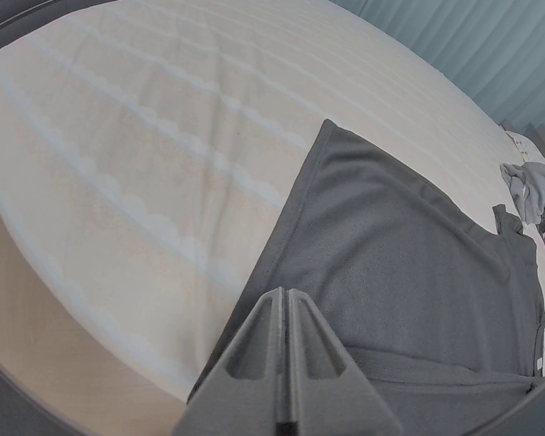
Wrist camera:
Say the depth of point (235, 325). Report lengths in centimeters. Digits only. 13.8
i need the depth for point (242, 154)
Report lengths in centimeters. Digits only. 19.5
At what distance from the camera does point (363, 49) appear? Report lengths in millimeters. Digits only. 460
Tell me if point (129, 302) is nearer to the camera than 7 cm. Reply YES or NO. NO
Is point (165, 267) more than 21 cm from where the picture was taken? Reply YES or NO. NO
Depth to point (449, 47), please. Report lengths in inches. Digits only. 33.1
